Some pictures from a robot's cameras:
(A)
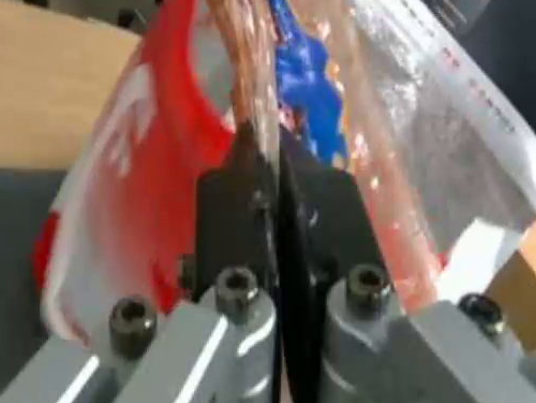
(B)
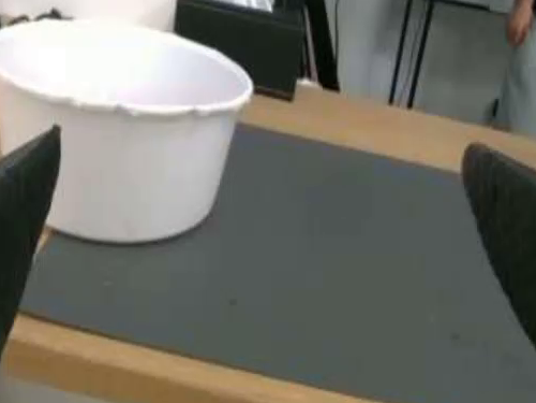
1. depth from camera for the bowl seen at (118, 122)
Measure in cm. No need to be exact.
35
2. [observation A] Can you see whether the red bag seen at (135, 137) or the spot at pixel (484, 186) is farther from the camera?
spot at pixel (484, 186)
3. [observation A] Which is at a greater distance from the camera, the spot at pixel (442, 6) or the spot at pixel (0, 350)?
spot at pixel (442, 6)
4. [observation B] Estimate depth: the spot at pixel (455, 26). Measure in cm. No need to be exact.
306
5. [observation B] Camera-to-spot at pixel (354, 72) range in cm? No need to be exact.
322
